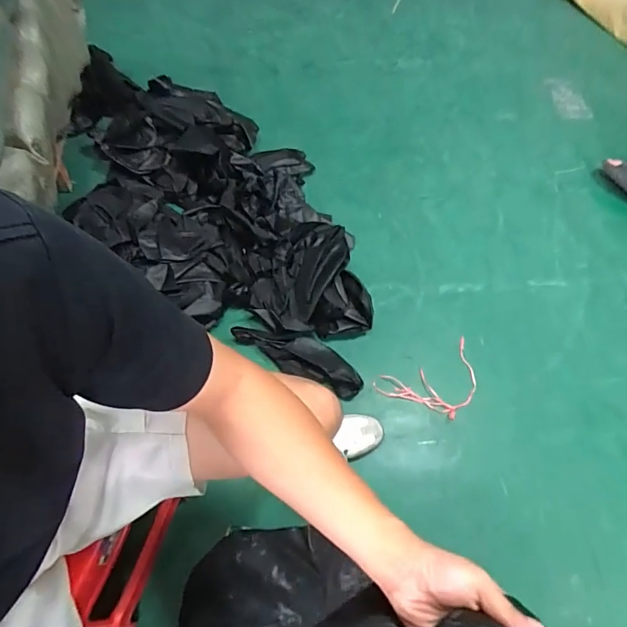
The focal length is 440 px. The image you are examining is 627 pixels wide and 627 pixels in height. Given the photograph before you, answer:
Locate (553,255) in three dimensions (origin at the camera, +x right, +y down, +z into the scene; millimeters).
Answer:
(724, -174, 1326)

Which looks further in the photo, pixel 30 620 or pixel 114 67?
pixel 114 67

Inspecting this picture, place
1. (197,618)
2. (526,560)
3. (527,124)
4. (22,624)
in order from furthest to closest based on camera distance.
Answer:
(527,124) → (526,560) → (197,618) → (22,624)

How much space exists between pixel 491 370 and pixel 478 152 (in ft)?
2.59

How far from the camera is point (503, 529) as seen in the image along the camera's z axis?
934 millimetres

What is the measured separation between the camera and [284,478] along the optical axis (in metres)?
0.44

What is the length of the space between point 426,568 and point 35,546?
34.6 cm

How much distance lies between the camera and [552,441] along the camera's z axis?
1037 mm

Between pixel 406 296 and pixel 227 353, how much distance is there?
2.767 ft

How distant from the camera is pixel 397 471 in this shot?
101.4 cm

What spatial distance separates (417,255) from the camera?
1.29 metres

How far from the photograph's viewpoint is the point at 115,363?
301mm

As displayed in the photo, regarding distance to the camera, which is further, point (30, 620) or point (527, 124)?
point (527, 124)

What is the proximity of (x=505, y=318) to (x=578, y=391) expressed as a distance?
0.842 ft

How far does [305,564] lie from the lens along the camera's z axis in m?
0.69

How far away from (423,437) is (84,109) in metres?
1.41

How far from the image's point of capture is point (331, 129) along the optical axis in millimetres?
1507

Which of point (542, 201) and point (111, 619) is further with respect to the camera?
point (542, 201)

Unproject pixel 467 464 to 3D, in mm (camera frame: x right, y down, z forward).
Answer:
(351, 344, 1001)

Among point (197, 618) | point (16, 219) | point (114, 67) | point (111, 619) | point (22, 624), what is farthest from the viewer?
point (114, 67)

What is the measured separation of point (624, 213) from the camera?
141.5cm

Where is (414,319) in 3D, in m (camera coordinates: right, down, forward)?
(0.269, 0.015, 1.175)

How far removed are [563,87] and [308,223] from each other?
4.169 feet
